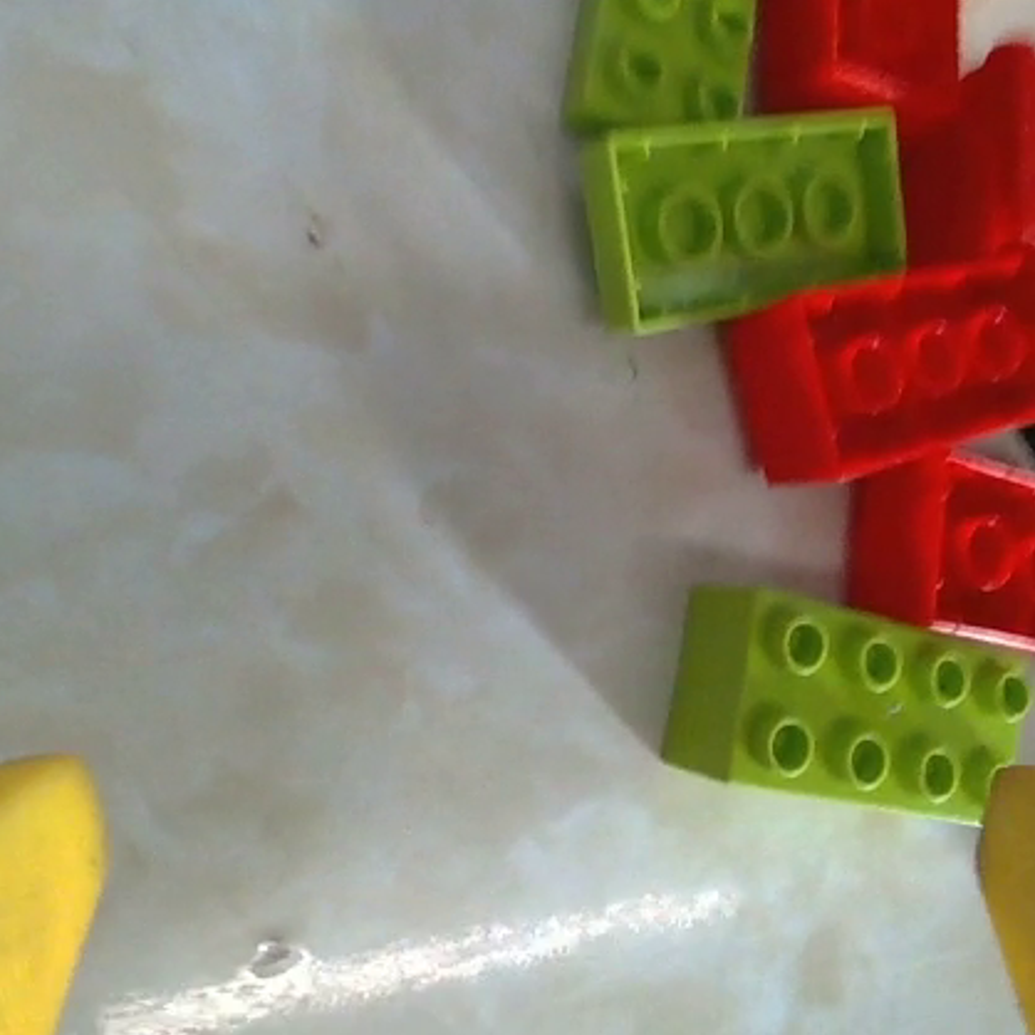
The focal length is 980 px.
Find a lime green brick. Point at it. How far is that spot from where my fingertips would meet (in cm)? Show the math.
Where the fingertips would meet: pixel (541, 812), depth: about 9.4 cm
Lime green brick: pixel (805, 697), depth: about 15.9 cm
Forward = object depth - fingertip depth = 15.9 - 9.4 = 6.5 cm
Right of the fingertips: about 4.4 cm
Down from the fingertips: about 0.5 cm
Straight-line distance = sqrt(forward^2 + right^2 + down^2) = sqrt(6.5^2 + 4.4^2 + 0.5^2) = 7.9 cm
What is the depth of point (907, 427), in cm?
17.2
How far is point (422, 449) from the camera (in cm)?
15.7
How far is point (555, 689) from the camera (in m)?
0.162
